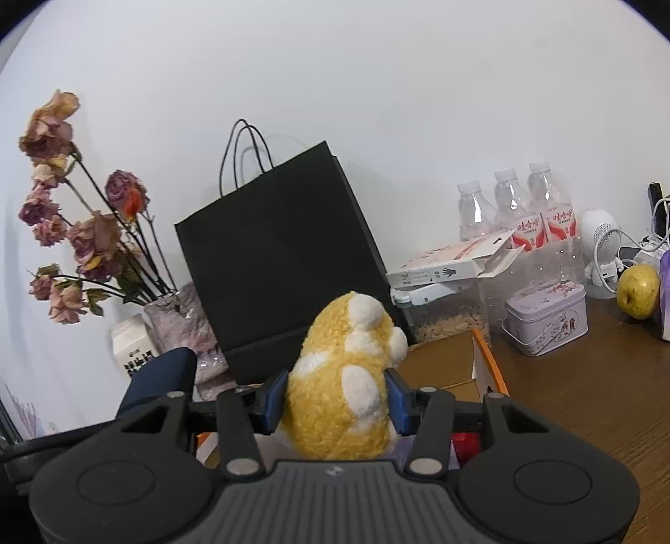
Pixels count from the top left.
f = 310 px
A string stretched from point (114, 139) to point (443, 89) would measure 0.649 m.
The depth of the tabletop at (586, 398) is 0.222 m.
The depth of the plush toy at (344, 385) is 0.111 m.
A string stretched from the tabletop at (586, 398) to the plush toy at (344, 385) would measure 0.276 m.
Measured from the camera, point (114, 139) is 0.473 m away.
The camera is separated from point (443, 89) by 0.369 m.
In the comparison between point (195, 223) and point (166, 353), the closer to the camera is point (166, 353).
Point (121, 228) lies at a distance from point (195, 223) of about 0.118 m.
